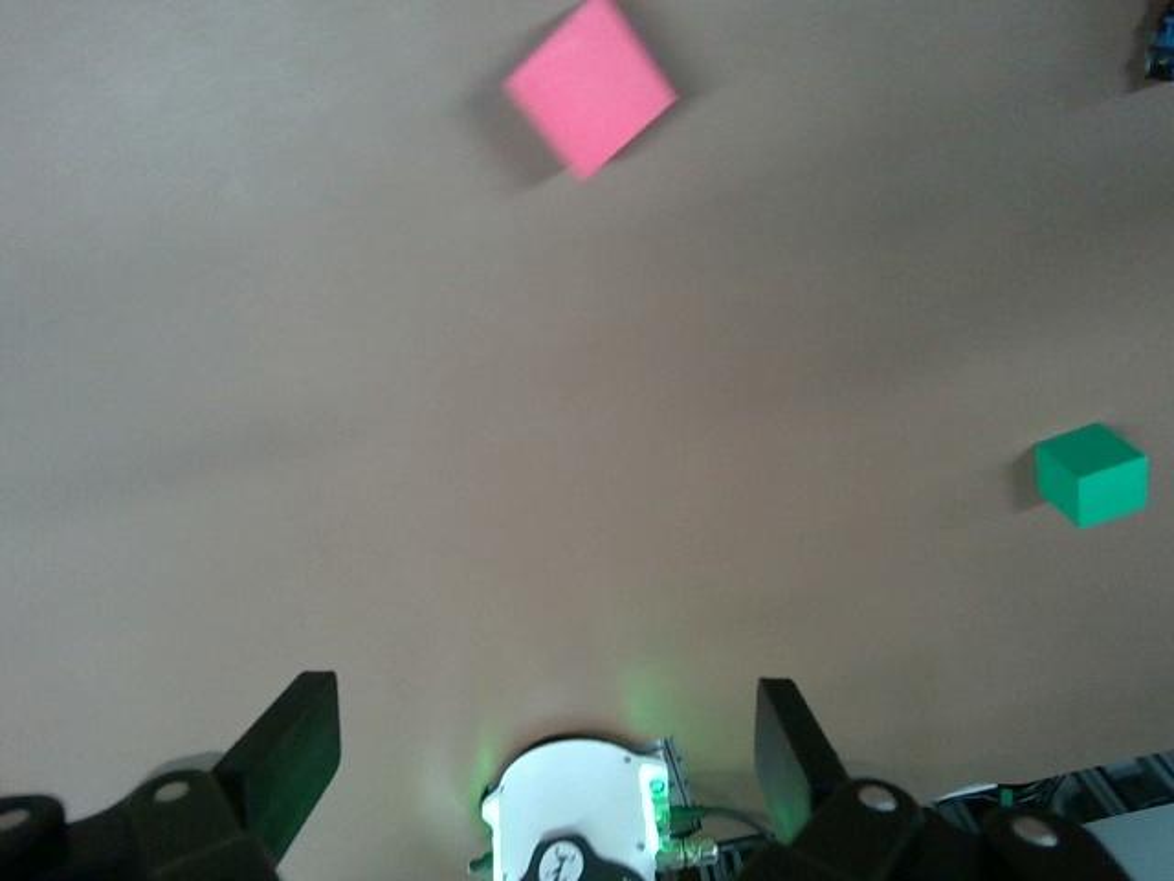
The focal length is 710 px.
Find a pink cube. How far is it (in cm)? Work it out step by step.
Pixel: (589, 87)
Endpoints: (539, 131), (639, 43)
Size in the image = sqrt((639 - 539)**2 + (131 - 43)**2) = 133 px
Actual size ~ 6.2 cm
Distance = focal length * actual size / size in the image = 710 * 6.2 / 133 = 33.1 cm
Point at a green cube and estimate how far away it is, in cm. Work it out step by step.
Pixel: (1090, 472)
Endpoints: (1078, 430), (1108, 519)
Size in the image = sqrt((1108 - 1078)**2 + (519 - 430)**2) = 94 px
Actual size ~ 6.9 cm
Distance = focal length * actual size / size in the image = 710 * 6.9 / 94 = 52.1 cm
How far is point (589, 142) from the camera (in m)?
0.355
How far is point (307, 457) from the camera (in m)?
0.498
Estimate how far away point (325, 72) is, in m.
0.381
